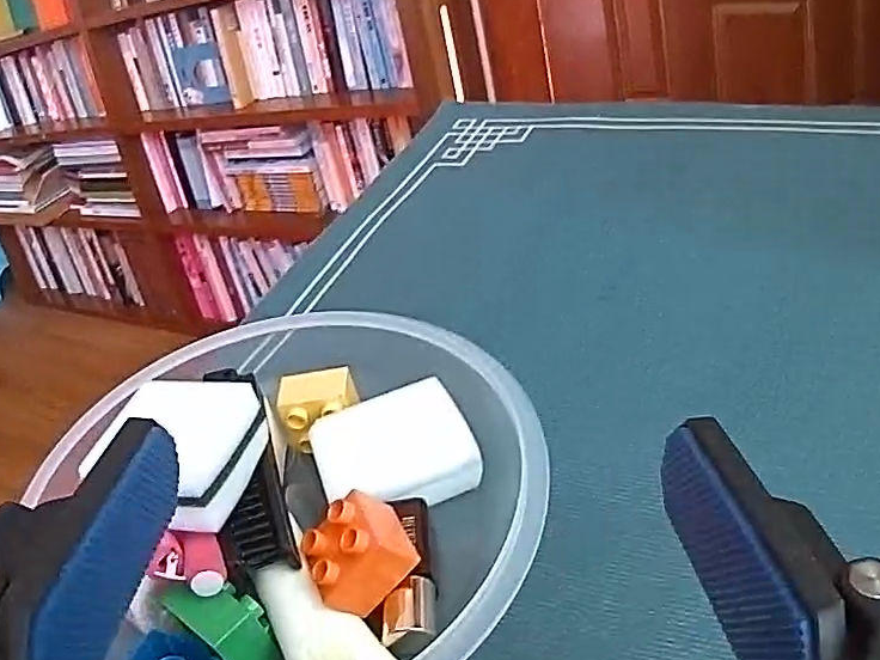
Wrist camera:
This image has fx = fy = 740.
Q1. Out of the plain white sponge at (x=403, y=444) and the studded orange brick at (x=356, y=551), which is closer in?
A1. Pretty sure it's the studded orange brick.

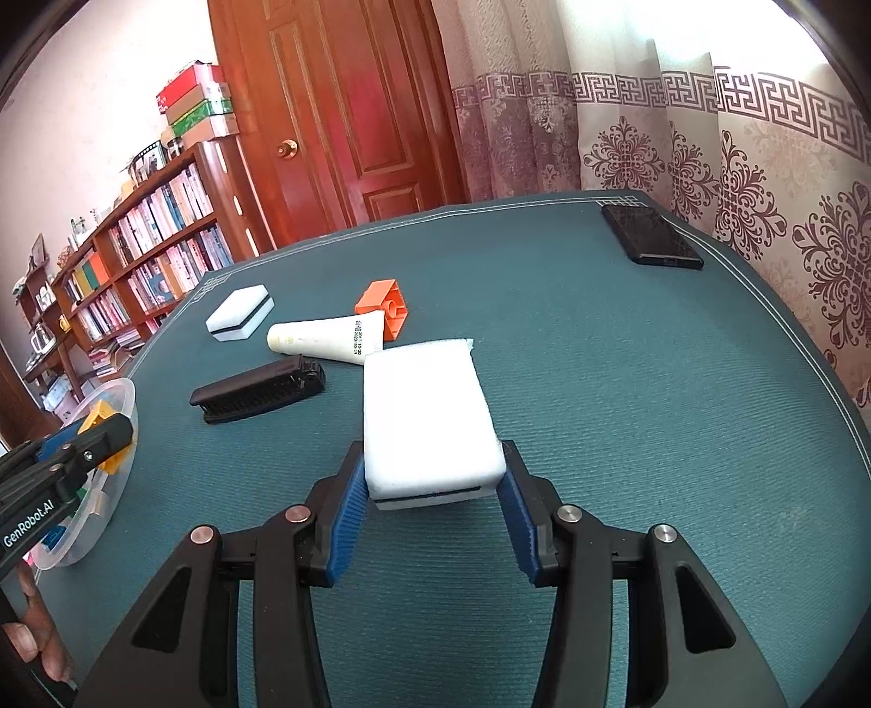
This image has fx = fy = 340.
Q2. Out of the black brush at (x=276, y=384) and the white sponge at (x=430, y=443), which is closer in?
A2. Pretty sure it's the white sponge.

